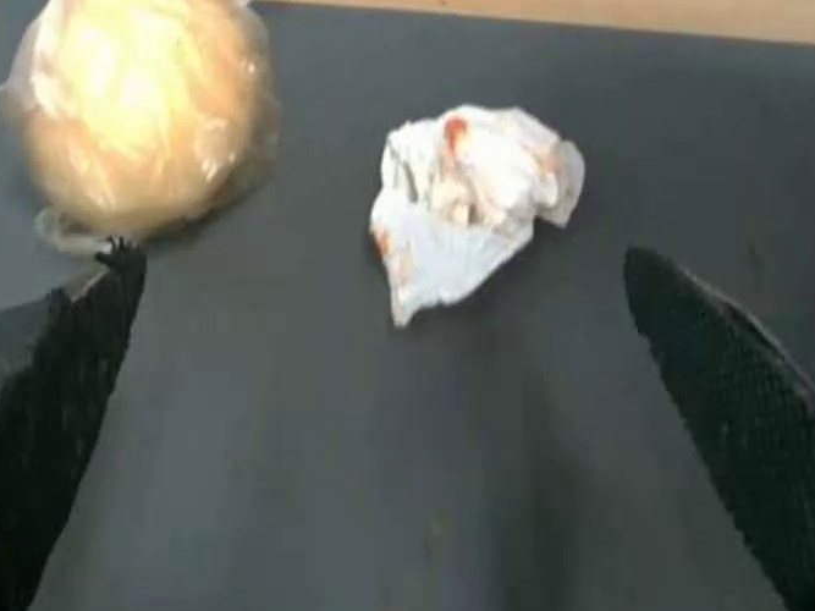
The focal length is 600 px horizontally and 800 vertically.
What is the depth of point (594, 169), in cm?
22.8
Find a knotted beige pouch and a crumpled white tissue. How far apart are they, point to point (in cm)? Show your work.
Knotted beige pouch: at (143, 100), depth ≈ 17.7 cm
Crumpled white tissue: at (471, 203), depth ≈ 18.9 cm
Gap in the image plane ≈ 10.3 cm
Depth gap = 18.9 - 17.7 = 1.2 cm
Straight-line distance = √(gap in the image plane² + depth gap²) = √(10.3² + 1.2²) = 10.4 cm
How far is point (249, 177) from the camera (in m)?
0.206
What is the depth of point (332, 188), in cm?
21.9
